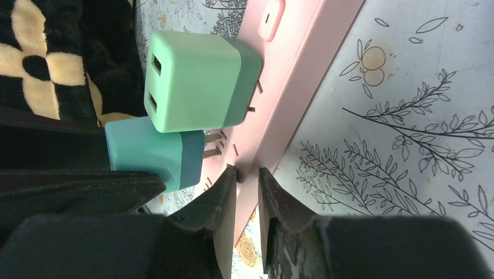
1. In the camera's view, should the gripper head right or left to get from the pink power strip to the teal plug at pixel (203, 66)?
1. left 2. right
1.
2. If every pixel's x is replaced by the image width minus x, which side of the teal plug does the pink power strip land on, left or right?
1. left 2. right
1.
